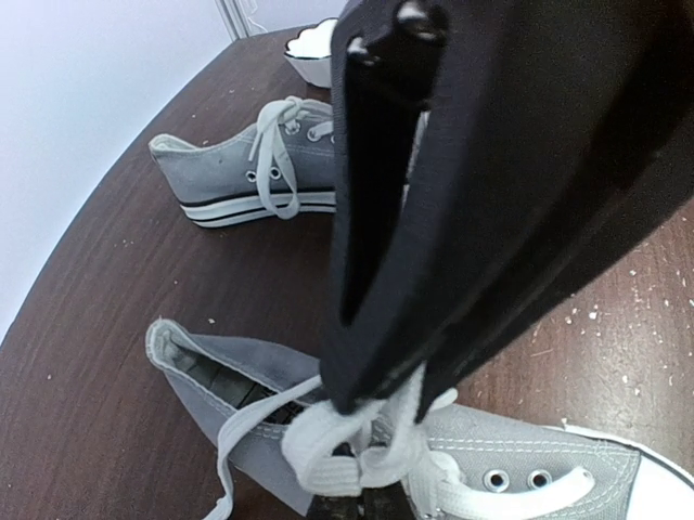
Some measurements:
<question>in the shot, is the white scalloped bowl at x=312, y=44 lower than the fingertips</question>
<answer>No.</answer>
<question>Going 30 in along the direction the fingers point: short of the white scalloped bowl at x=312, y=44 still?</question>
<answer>No.</answer>
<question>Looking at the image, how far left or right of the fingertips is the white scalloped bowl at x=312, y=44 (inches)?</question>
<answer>Looks like 2.3 in to the left.</answer>
